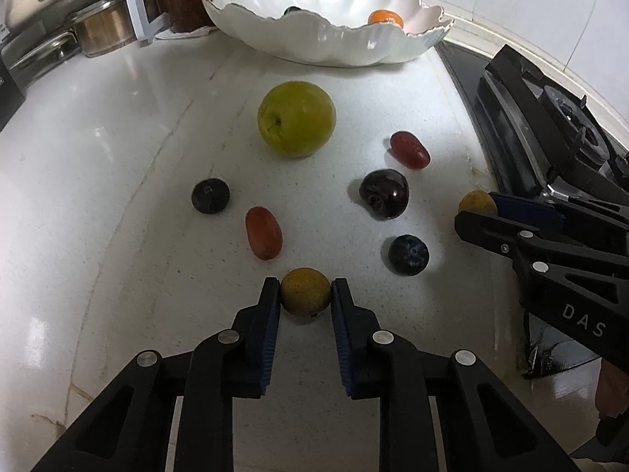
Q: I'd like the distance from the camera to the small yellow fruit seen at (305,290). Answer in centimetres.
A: 10.8 cm.
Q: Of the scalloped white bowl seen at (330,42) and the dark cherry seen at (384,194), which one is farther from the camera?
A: The scalloped white bowl.
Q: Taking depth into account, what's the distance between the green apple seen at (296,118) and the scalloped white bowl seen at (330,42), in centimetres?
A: 9.7 cm.
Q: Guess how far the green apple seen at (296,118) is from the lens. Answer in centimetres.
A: 14.6 cm.
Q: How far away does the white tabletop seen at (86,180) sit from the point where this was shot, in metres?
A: 0.162 m.
